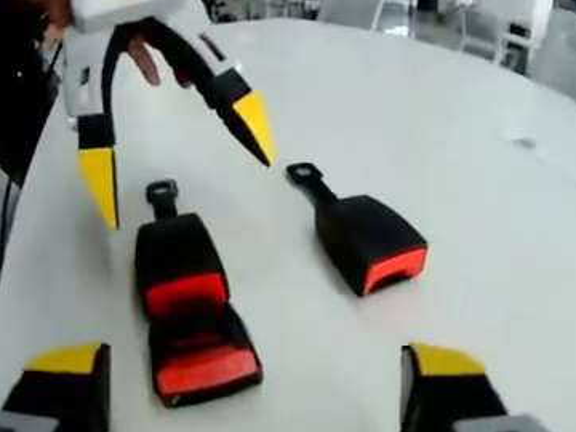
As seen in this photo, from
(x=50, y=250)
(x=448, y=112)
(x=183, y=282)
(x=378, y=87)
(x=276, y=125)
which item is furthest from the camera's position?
(x=378, y=87)

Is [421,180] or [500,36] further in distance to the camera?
[500,36]

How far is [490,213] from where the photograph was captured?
269 mm

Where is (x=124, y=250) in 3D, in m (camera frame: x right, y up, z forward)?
(-0.119, -0.026, 0.226)

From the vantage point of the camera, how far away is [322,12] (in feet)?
5.162

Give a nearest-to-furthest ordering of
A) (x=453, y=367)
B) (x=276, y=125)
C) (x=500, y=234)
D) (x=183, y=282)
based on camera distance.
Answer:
(x=453, y=367) → (x=183, y=282) → (x=500, y=234) → (x=276, y=125)

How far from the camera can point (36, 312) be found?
17.2cm

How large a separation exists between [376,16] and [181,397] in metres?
1.517

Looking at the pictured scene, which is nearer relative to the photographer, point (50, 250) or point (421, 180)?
point (50, 250)

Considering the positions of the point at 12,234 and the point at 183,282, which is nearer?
the point at 183,282

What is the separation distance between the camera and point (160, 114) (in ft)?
1.448

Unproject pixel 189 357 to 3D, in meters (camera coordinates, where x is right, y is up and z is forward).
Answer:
(-0.041, -0.062, 0.133)

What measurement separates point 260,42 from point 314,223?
865mm

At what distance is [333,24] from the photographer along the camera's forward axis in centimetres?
132.4

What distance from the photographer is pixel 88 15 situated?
0.456 feet

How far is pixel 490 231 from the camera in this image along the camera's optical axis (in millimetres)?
249

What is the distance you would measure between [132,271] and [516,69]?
3534mm

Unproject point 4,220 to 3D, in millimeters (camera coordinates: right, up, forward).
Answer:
(-280, -8, 250)

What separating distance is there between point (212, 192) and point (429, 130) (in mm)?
294

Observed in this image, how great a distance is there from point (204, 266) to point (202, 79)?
0.381ft

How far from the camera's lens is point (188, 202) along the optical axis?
27.4 centimetres

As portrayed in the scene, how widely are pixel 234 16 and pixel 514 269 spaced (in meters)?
6.030

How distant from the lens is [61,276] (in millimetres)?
201
